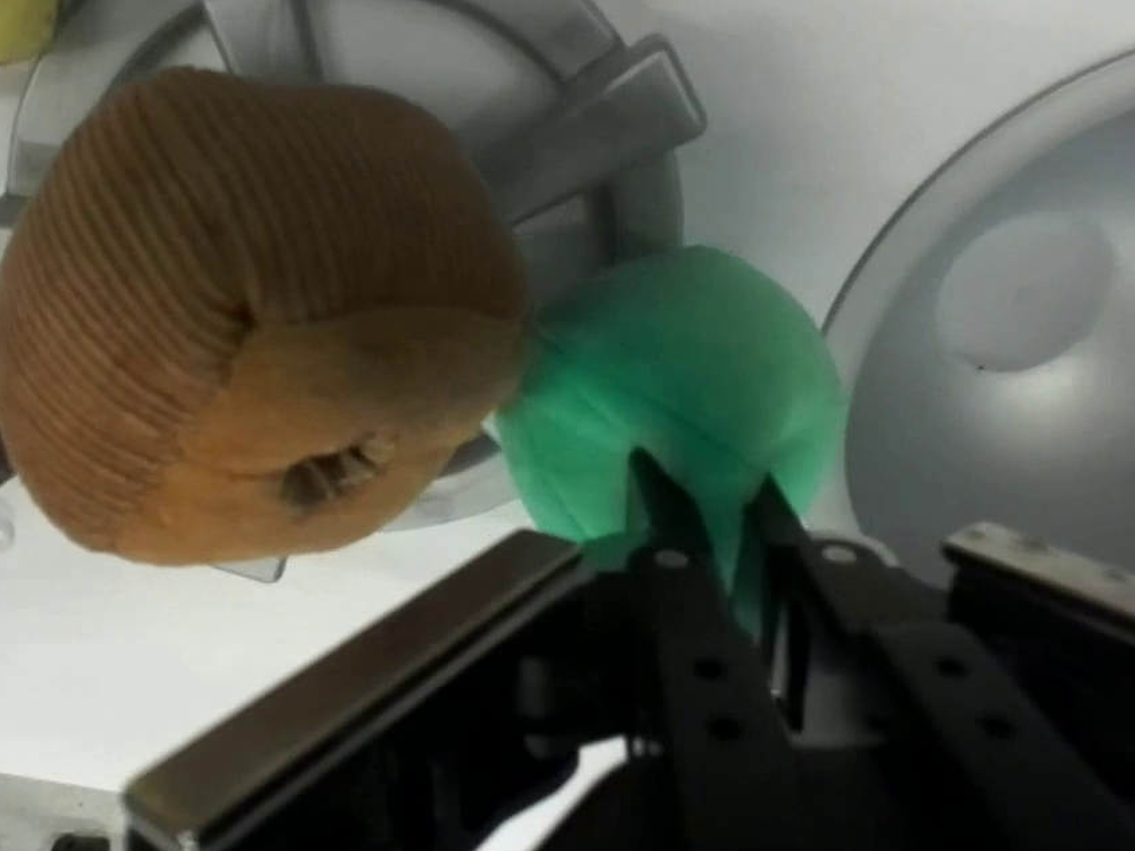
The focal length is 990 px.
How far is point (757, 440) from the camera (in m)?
0.152
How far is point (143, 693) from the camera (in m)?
0.264
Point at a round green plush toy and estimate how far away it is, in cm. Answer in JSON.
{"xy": [679, 369], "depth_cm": 15.5}
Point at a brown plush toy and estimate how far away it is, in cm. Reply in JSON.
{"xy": [261, 295], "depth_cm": 11.9}
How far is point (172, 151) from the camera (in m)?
0.123
